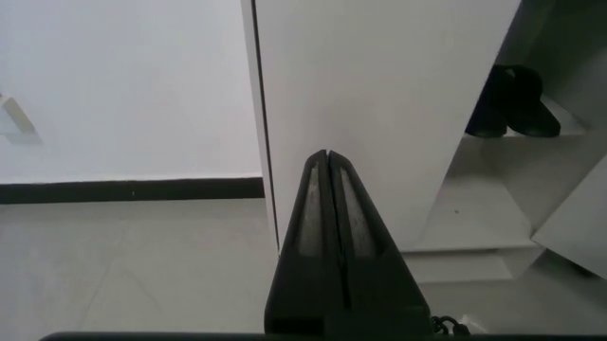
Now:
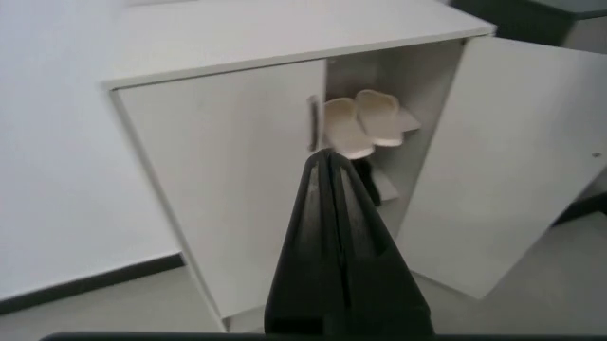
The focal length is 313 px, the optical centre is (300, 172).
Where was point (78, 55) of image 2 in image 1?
out of view
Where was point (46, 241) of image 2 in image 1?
[103, 120]
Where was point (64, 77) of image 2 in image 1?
out of view
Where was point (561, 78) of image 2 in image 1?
out of view
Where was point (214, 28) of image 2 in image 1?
out of view
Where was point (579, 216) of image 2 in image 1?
out of view
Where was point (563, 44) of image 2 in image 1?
out of view
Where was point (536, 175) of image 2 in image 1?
out of view
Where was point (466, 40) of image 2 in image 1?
out of view
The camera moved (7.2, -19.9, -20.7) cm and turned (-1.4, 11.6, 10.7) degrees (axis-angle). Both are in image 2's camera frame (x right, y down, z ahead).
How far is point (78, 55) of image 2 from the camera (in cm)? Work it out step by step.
Match in image 1: out of view, so can't triangulate
Depth by eye: about 52.0 cm
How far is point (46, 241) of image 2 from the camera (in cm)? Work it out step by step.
Match in image 1: (103, 120)
Lens distortion: small
With the camera's turn undone = (103, 120) rotated by (1.4, -11.6, -10.7) degrees = (-9, 153)
Disparity in y = 153 - 241 = -88 px
Pixels from centre = 153 - 172 = -19 px
Depth = (focal length * move down - pixels from centre * move ahead) / disparity = (313 * (-19.9) - (-19) * (-20.7)) / (-88) = (-6228.7 - 393.3) / (-88) = -6622 / (-88) = 75.2 cm
